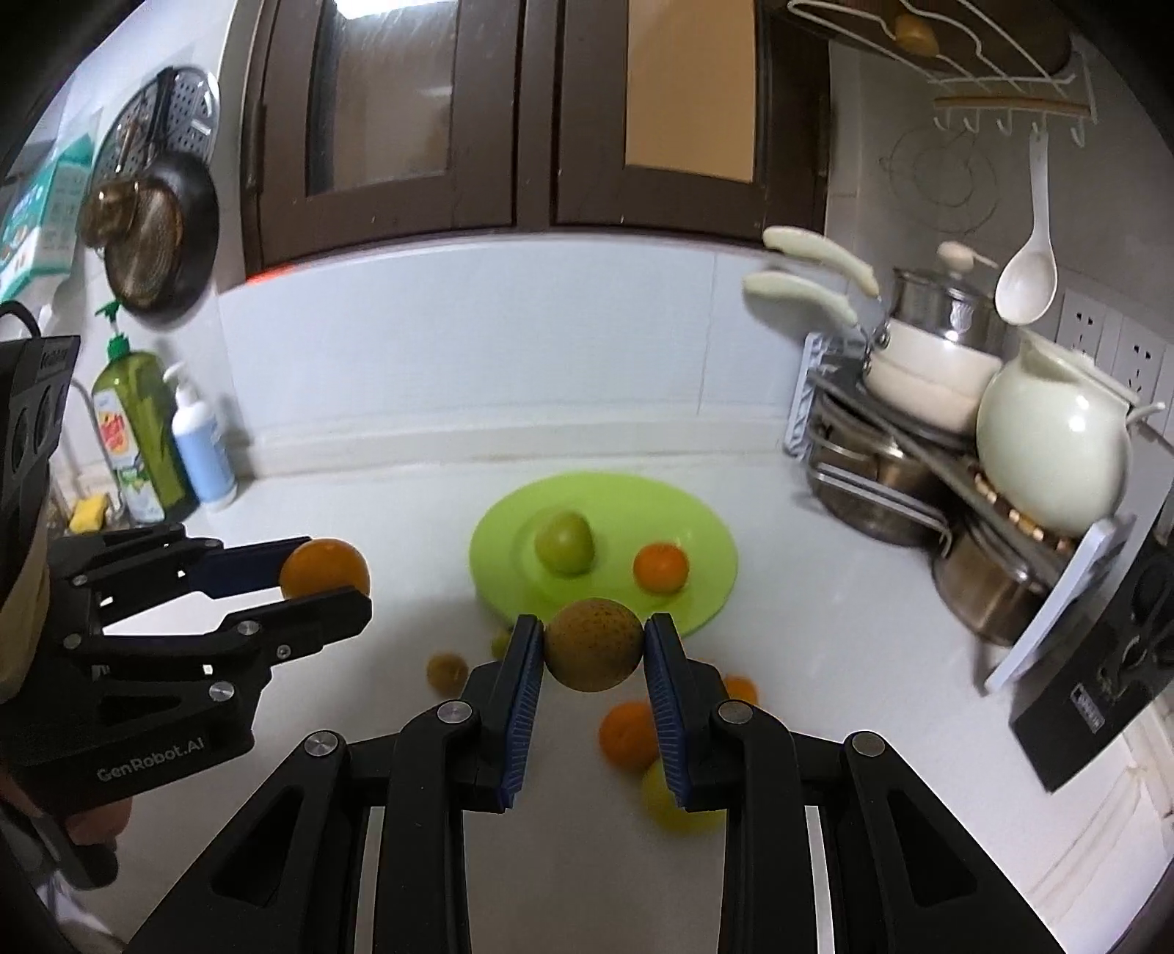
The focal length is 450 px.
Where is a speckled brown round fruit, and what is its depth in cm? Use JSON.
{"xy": [593, 644], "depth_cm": 11.2}
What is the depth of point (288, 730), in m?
0.225
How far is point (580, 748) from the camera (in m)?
0.244
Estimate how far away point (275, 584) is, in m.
0.147
